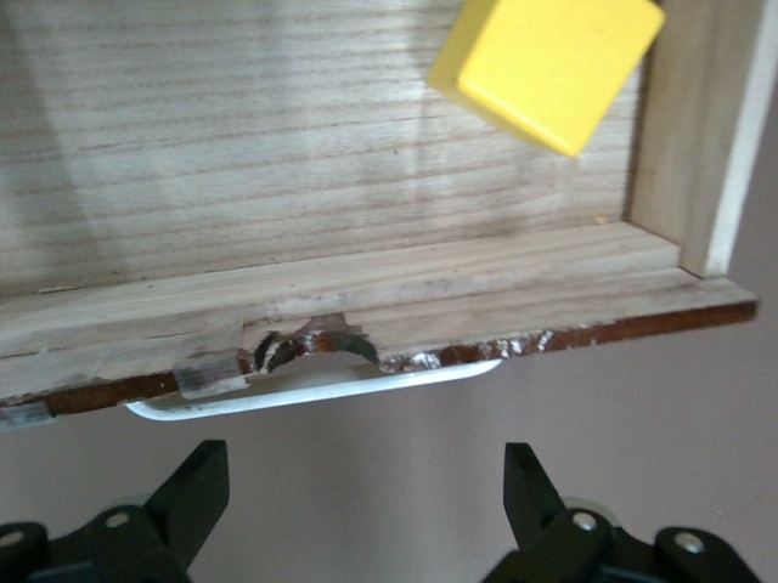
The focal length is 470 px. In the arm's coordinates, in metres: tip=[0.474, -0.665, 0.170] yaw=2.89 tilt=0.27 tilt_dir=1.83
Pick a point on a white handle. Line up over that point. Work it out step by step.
White handle: pixel (316, 392)
Going straight down, the gripper lands at: (353, 396)
Gap right in the image ≈ -0.017 m
Gap up in the image ≈ 0.001 m
Image right, in the arm's axes = (cos(yaw), sin(yaw)) = (cos(2.89), sin(2.89)) = (-0.969, 0.249)
Image up, in the arm's axes = (-sin(yaw), cos(yaw)) = (-0.249, -0.969)
Move = gap right × image right + gap up × image up = -0.017 × (-0.969, 0.249) + 0.001 × (-0.249, -0.969) = (0.016, -0.005) m
Target = tip + move = (0.474, -0.665) + (0.016, -0.005) = (0.490, -0.670) m
Length of the move = √(0.016² + (-0.005)²) = 0.017 m
Lined up to begin with (within 0.02 m)? 0.017 < 0.02, so yes
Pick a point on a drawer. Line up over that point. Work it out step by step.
Drawer: pixel (243, 159)
Going straight down, the gripper lands at: (353, 396)
Gap right in the image ≈ -0.039 m
Gap up in the image ≈ 0.104 m
Image right, in the arm's axes = (cos(yaw), sin(yaw)) = (cos(2.89), sin(2.89)) = (-0.969, 0.249)
Image up, in the arm's axes = (-sin(yaw), cos(yaw)) = (-0.249, -0.969)
Move = gap right × image right + gap up × image up = -0.039 × (-0.969, 0.249) + 0.104 × (-0.249, -0.969) = (0.012, -0.110) m
Target = tip + move = (0.474, -0.665) + (0.012, -0.110) = (0.486, -0.775) m
Length of the move = √(0.012² + (-0.110)²) = 0.111 m
Lined up to begin with (within 0.02 m)? 0.111 ≥ 0.02, so no
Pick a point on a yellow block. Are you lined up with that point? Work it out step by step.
Yellow block: pixel (547, 68)
Going straight down, the gripper lands at: (353, 396)
Gap right in the image ≈ 0.062 m
Gap up in the image ≈ 0.131 m
Image right, in the arm's axes = (cos(yaw), sin(yaw)) = (cos(2.89), sin(2.89)) = (-0.969, 0.249)
Image up, in the arm's axes = (-sin(yaw), cos(yaw)) = (-0.249, -0.969)
Move = gap right × image right + gap up × image up = 0.062 × (-0.969, 0.249) + 0.131 × (-0.249, -0.969) = (-0.093, -0.112) m
Target = tip + move = (0.474, -0.665) + (-0.093, -0.112) = (0.381, -0.777) m
Length of the move = √((-0.093)² + (-0.112)²) = 0.146 m
Lined up (within 0.02 m)? 0.146 ≥ 0.02, so no
